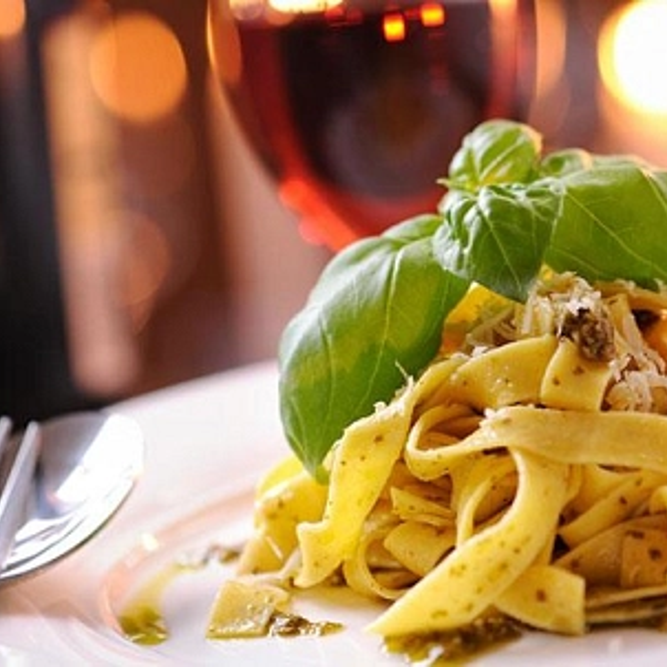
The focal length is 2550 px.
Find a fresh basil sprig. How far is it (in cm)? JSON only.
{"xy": [504, 259], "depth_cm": 42.7}
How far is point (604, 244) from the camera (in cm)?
45.0
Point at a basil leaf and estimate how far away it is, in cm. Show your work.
Pixel: (363, 334)
Endpoints: (290, 442), (438, 217)
Apparent size = sqrt((438 - 290)^2 + (442 - 217)^2) = 269 px
True size: about 4.8 cm
Depth = focal length * true size / apparent size = 2550 * 4.8 / 269 = 45.5 cm
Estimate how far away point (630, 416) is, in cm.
43.3
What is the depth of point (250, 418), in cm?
57.0
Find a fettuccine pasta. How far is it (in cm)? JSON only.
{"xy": [559, 473], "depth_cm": 43.3}
